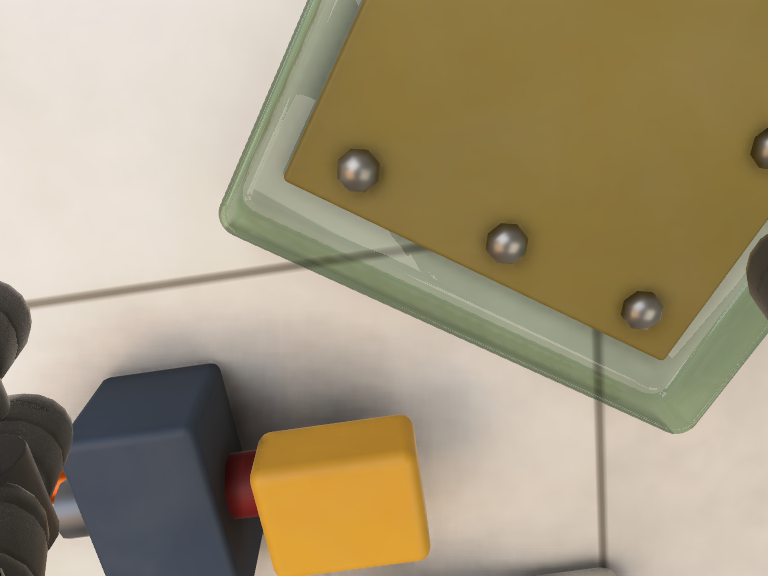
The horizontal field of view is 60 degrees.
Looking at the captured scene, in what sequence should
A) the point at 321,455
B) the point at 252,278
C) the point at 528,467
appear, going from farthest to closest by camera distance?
the point at 528,467 > the point at 252,278 > the point at 321,455

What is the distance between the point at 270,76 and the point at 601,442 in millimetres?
206

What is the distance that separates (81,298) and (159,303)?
0.03 metres

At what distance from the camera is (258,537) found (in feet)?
0.96

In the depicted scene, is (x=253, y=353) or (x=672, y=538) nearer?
(x=253, y=353)

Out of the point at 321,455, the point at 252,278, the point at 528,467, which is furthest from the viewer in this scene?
the point at 528,467

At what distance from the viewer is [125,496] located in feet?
0.78

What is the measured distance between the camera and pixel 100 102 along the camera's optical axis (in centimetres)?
23.6

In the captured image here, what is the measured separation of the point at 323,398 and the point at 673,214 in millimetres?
157

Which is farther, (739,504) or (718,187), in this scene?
(739,504)

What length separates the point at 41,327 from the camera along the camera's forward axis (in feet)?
0.88

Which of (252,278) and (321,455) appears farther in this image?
(252,278)

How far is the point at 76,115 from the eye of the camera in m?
0.24

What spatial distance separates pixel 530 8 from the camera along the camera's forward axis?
22.2cm

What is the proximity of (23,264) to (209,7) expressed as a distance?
0.399ft

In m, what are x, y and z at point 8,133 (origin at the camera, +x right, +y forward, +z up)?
(-0.134, 0.239, 0.055)

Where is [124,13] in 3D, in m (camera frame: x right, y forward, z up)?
(-0.087, 0.225, 0.092)

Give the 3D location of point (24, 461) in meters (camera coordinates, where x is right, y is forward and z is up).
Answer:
(-0.071, 0.133, -0.034)

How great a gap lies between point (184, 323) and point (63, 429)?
0.11 meters

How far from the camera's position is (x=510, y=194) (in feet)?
0.81

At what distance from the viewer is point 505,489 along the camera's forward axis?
30.4 centimetres

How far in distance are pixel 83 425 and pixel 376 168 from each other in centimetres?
14.0

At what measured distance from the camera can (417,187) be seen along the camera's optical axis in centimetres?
24.3
